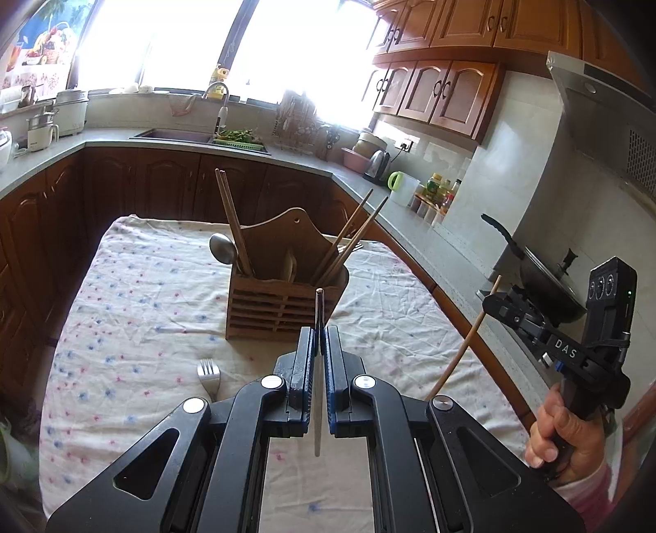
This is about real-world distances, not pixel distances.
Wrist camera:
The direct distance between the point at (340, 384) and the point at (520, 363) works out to 60.2 cm.
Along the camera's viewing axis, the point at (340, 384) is 7.4 cm out.
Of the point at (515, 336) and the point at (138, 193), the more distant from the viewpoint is the point at (138, 193).
